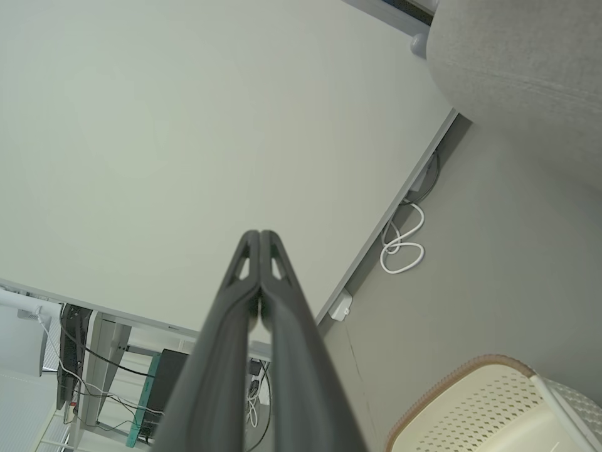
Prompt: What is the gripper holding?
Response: Nothing

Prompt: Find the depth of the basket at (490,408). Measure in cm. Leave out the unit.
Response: 45.8

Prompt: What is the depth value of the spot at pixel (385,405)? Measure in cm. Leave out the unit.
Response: 72.8

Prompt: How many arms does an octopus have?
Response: An octopus has eight arms.

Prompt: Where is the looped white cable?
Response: The looped white cable is on the floor next to the large white panel.

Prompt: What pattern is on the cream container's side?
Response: Rows of small holes

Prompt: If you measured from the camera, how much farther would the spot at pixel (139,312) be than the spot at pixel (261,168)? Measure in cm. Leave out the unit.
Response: 16.8

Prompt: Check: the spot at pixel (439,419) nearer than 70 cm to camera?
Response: Yes

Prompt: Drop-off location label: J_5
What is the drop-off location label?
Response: J_5

